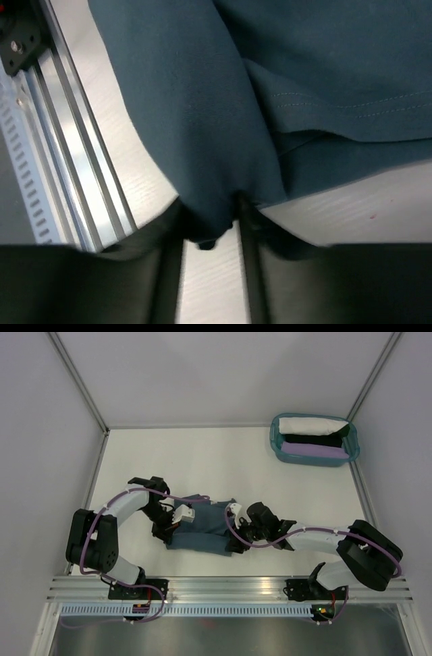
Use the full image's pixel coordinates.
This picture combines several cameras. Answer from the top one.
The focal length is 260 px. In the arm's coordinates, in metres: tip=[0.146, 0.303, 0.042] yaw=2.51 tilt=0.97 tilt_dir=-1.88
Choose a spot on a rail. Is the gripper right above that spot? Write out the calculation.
Rail: pixel (75, 149)
Spot straight below the gripper: (233, 194)
Gap right in the image ~ -0.159 m
Gap up in the image ~ 0.037 m
Image right, in the arm's axes = (cos(yaw), sin(yaw)) = (cos(2.51), sin(2.51)) = (-0.807, 0.590)
Image up, in the arm's axes = (-sin(yaw), cos(yaw)) = (-0.590, -0.807)
Move = gap right * image right + gap up * image up = -0.159 * (-0.807, 0.590) + 0.037 * (-0.590, -0.807) = (0.106, -0.124) m
New position = tip + move = (0.146, 0.303) + (0.106, -0.124) = (0.252, 0.179) m
Length of the move = sqrt(0.106**2 + (-0.124)**2) = 0.163 m
Lined up (within 0.02 m)? 0.163 >= 0.02, so no
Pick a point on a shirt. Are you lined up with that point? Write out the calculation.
Shirt: pixel (203, 115)
Spot straight below the gripper: (233, 194)
Gap right in the image ~ 0.011 m (measured parallel to the ground, though from here the point appears left of the landing spot)
Gap up in the image ~ 0.041 m
Image right, in the arm's axes = (cos(yaw), sin(yaw)) = (cos(2.51), sin(2.51)) = (-0.807, 0.590)
Image up, in the arm's axes = (-sin(yaw), cos(yaw)) = (-0.590, -0.807)
Move = gap right * image right + gap up * image up = 0.011 * (-0.807, 0.590) + 0.041 * (-0.590, -0.807) = (-0.033, -0.027) m
New position = tip + move = (0.146, 0.303) + (-0.033, -0.027) = (0.113, 0.276) m
Length of the move = sqrt((-0.033)**2 + (-0.027)**2) = 0.043 m
Lined up (within 0.02 m)? 0.043 >= 0.02, so no
